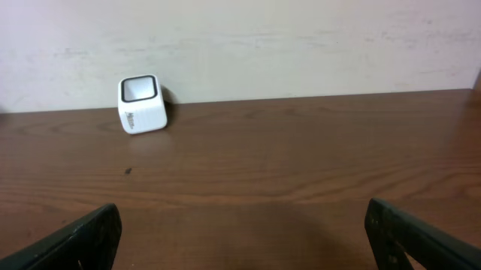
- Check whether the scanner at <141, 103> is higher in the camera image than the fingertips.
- yes
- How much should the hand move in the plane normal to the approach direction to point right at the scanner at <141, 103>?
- left: 191 mm and down: 71 mm
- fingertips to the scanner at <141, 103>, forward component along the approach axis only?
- about 383 mm
